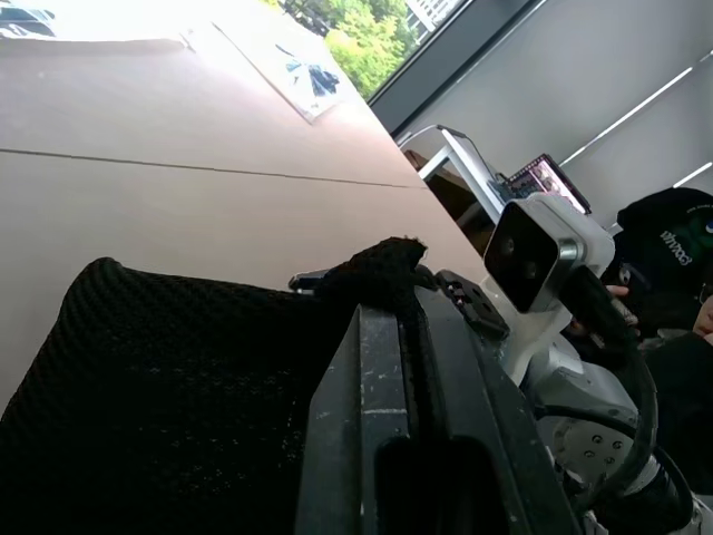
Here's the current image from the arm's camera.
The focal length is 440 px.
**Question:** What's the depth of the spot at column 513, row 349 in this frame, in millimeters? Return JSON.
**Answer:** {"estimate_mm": 202}

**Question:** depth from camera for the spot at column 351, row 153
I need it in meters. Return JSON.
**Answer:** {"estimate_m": 0.588}

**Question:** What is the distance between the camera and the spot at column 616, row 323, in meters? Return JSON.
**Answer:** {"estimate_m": 0.166}

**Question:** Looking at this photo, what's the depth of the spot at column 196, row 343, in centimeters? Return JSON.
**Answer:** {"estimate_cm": 11.5}

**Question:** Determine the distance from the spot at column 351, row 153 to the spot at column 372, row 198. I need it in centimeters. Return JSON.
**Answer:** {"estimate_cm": 8.2}

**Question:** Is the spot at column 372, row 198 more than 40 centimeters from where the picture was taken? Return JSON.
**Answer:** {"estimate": true}

